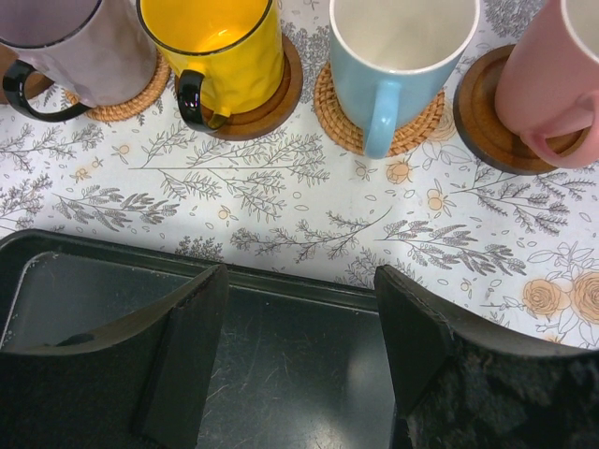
Q1. What's the distance from my viewpoint to the spot at pixel (504,265)? A rough figure will do. Tell me briefly.
A1. I'd say 28 cm.

Q2. What's the camera depth reading for the spot at pixel (372,295)? A rough figure will do. Tell me briefly.
A2. About 26 cm from the camera.

Q3. What's the 3D distance the spot at pixel (186,358) to the spot at pixel (492,137)? A rough figure will do. Tell me briefly.
A3. Best guess: 28 cm.

